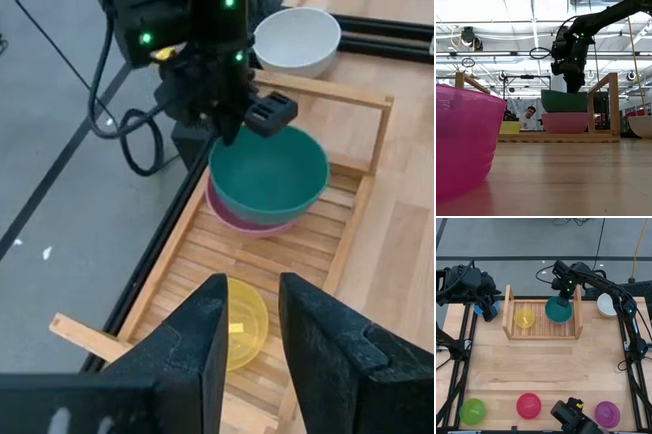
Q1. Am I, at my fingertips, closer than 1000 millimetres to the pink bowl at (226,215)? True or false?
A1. True.

